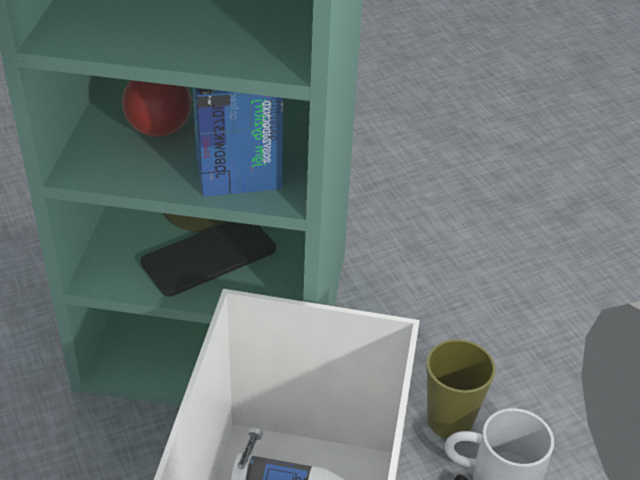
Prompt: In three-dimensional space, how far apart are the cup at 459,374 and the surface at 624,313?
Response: 827 mm

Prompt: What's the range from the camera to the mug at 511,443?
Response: 1145 mm

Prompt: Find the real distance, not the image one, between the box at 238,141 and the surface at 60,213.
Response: 226 mm

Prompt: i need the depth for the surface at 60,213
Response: 1048 mm

